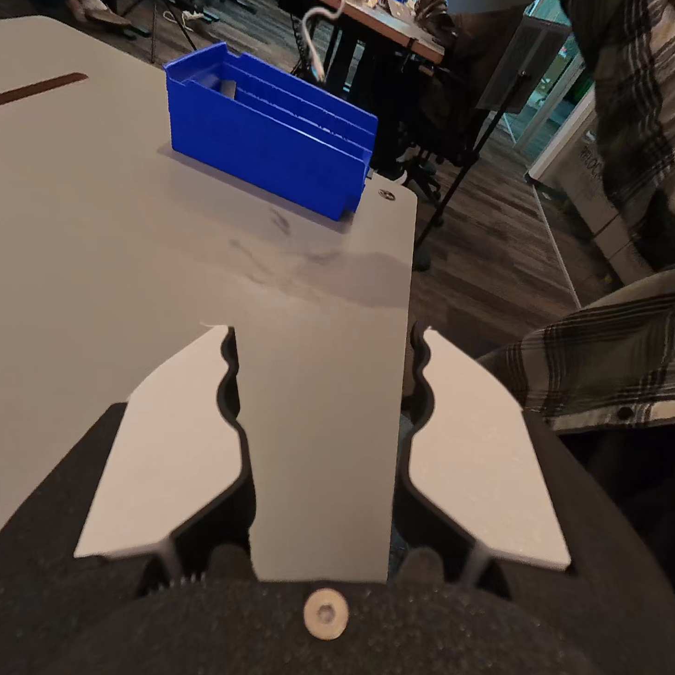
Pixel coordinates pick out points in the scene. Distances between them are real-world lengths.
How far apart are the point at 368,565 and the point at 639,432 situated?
0.238 m

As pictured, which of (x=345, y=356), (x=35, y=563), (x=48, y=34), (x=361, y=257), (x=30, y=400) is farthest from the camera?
(x=48, y=34)

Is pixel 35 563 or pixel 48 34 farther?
pixel 48 34

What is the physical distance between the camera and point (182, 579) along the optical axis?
6.2cm

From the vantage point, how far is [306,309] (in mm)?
439

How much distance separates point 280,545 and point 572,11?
22.22 inches

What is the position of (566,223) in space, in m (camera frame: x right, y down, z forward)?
(2.097, -1.032, 3.533)

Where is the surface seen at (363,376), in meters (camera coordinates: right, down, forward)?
(0.028, 0.044, 0.402)

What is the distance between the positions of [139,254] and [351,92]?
205.2 centimetres

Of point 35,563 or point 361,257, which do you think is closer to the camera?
point 35,563

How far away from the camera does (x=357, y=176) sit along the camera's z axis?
1.750ft

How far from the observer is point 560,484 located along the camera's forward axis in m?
0.072

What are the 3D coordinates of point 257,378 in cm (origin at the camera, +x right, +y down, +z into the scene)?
(-7.6, 4.0, 35.1)

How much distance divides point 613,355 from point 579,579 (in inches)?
15.03

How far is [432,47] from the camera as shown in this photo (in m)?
1.531

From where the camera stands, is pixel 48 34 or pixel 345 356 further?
pixel 48 34

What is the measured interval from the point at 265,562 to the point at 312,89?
27.51 inches

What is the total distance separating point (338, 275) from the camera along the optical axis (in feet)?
1.662

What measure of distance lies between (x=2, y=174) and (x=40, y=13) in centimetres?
307.5

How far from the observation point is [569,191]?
3554 millimetres

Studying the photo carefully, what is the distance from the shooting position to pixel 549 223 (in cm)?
340.3

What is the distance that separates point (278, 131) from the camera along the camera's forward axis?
0.507 metres

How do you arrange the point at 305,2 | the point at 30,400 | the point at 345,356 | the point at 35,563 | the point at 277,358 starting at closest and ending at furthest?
the point at 35,563
the point at 30,400
the point at 277,358
the point at 345,356
the point at 305,2
